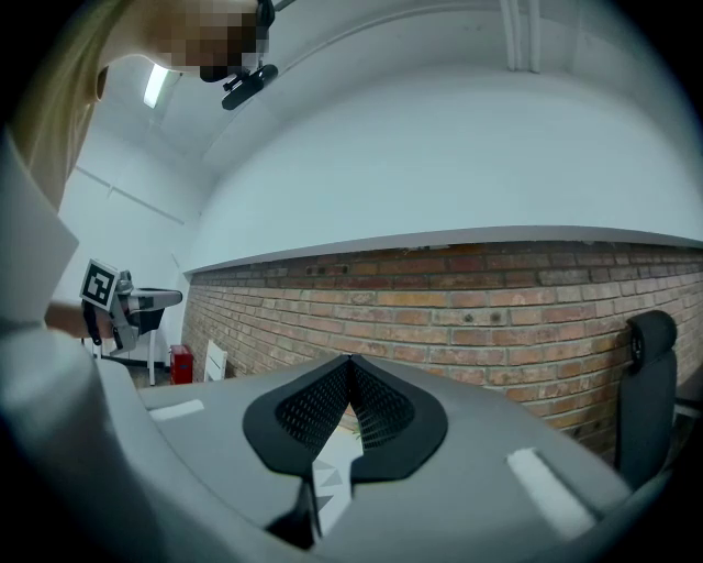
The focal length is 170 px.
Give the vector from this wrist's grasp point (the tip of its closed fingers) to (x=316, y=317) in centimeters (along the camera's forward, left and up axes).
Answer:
(56.5, 15.0, -12.3)

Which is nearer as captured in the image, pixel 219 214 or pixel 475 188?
pixel 475 188

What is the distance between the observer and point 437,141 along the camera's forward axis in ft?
1.57

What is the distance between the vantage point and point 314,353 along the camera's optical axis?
628mm

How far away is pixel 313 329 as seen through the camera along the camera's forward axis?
2.173 feet

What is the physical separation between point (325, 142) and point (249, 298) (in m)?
1.04

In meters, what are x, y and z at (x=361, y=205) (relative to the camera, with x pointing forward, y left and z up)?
(0.542, -0.026, 0.242)

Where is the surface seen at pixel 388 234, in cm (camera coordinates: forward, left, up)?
(47.1, -10.0, 11.9)

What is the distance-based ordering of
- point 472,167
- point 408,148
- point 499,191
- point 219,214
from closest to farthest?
point 499,191 < point 472,167 < point 408,148 < point 219,214

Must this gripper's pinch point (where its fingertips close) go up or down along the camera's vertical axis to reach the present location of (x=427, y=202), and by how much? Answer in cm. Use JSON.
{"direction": "up", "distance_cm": 26.6}

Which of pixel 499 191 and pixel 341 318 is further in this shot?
pixel 341 318

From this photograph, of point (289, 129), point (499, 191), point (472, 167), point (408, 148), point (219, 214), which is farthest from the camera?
point (219, 214)

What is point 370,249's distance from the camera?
0.58m

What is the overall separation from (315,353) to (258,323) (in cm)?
43.2

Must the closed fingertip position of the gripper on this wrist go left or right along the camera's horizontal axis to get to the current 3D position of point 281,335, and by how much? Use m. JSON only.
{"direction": "left", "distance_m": 0.341}

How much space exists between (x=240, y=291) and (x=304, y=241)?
75.2 cm

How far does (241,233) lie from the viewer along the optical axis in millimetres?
925

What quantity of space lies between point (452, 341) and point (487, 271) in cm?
24.8

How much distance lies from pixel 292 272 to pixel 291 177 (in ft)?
1.77

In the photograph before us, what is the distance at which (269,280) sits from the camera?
34.55 inches

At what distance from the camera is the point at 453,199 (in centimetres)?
40.9

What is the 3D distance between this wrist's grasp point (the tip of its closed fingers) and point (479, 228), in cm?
45.9

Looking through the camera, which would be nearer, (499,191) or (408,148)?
(499,191)

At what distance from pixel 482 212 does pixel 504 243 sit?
17.3 cm

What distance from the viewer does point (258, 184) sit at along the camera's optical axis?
1.03 meters

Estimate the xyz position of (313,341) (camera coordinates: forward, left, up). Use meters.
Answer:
(0.646, 0.168, -0.274)

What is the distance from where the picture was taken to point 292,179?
31.81 inches
